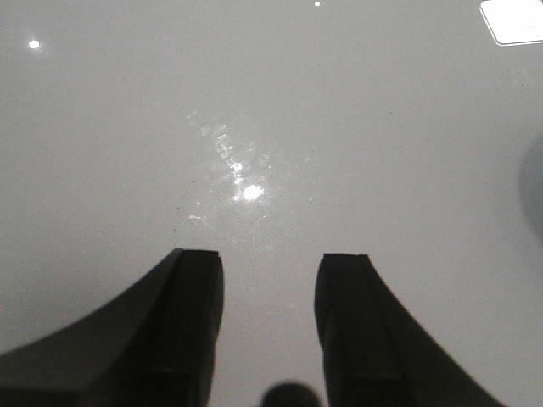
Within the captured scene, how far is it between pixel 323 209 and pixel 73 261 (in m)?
0.213

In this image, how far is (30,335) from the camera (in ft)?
1.042

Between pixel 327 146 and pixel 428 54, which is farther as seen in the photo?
pixel 428 54

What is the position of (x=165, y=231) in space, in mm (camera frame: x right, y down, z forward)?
(-91, 40, 354)

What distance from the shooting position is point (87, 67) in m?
0.465

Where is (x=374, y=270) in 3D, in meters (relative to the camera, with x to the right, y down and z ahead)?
(0.027, 0.022, 0.108)

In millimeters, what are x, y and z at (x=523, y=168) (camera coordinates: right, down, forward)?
(218, -14, 364)

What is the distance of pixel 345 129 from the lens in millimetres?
398

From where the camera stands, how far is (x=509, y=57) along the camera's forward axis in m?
0.431

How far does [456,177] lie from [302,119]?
0.149 metres

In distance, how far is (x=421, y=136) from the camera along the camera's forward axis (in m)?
0.388

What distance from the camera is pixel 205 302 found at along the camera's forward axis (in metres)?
0.094

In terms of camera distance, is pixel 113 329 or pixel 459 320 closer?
pixel 113 329

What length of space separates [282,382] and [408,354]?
0.239 meters

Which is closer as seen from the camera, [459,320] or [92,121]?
[459,320]

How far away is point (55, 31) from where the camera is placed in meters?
0.499

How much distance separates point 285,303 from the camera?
0.317 metres

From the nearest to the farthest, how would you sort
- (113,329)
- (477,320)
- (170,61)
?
(113,329) → (477,320) → (170,61)

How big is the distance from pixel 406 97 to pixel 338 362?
0.371m

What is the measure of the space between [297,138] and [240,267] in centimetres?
13.6

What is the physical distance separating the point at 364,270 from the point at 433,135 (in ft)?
1.033

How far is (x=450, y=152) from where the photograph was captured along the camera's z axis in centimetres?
37.7

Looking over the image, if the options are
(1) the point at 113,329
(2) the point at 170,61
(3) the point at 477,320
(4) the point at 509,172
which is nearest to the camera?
(1) the point at 113,329
